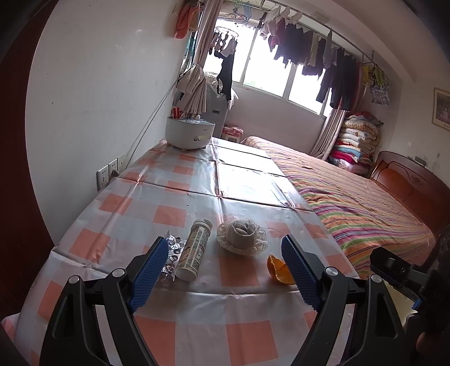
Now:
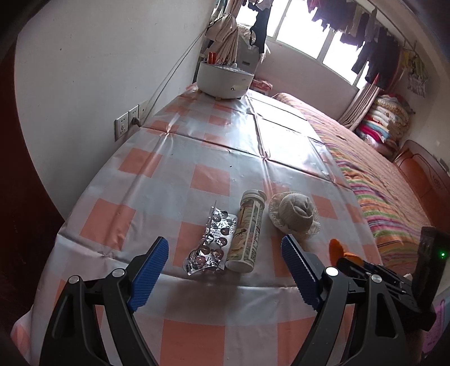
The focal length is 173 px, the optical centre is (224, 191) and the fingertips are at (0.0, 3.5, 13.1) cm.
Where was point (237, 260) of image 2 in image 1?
[181, 267]
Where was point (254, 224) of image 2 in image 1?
[197, 243]
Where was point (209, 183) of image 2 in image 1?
[169, 218]
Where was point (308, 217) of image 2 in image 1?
[248, 235]
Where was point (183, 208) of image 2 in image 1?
[147, 236]
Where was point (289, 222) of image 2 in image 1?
[233, 242]
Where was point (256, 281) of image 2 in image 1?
[204, 289]
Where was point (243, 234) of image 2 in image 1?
[187, 250]
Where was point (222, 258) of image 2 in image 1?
[173, 270]
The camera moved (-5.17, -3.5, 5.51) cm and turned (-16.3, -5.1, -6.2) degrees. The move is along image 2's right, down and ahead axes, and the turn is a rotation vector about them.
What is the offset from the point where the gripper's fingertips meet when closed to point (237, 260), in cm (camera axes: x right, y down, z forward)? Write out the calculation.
Match in image 1: (181, 267)
Lens distortion: too large to triangulate
Depth by eye ≈ 15.1 cm
Right of the camera ≈ 1.2 cm
Down from the camera ≈ 6.4 cm
From the fingertips = (right, down, depth) − fingertips = (1.2, 6.4, 15.1) − (0.0, 3.5, 13.1) = (1.2, 2.9, 2.0) cm
Is that point where the fingertips would close? no
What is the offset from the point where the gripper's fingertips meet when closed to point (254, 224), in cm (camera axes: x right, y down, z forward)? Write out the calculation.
Match in image 1: (197, 243)
Lens distortion: small
Corrected for the turn = (197, 243) rotated by (16.3, 5.1, 6.2) degrees = (211, 190)
Shift in x = 211 − 254 = -43 px
Pixels from centre = 211 − 224 = -13 px
Depth = (focal length × move right − pixels from centre × move ahead) ÷ shift = (173 × (-5.17) − (-13) × 5.51) ÷ (-43) = (-894.41 − (-71.63)) ÷ (-43) = -822.78 ÷ (-43) = 19.1 cm
Right of the camera ≈ 3.4 cm
Down from the camera ≈ 3.8 cm
From the fingertips = (right, down, depth) − fingertips = (3.4, 3.8, 19.1) − (0.0, 3.5, 13.1) = (3.4, 0.3, 6.0) cm
Is that point where the fingertips would close? no
